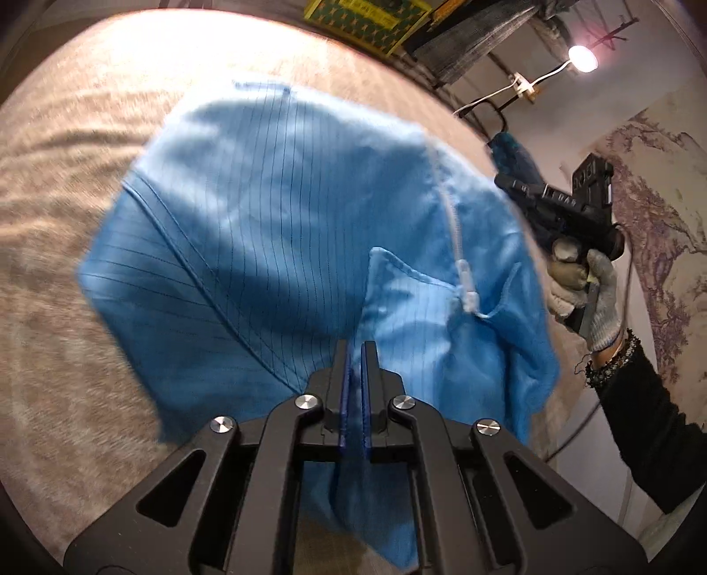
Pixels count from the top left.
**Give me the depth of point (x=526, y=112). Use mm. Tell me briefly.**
Maybe 1217 millimetres.

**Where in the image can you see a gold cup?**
I don't see the gold cup anywhere in the frame.

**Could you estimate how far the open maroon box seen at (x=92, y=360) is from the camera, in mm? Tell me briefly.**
I don't see the open maroon box anywhere in the frame.

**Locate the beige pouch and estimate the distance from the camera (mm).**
I don't see the beige pouch anywhere in the frame.

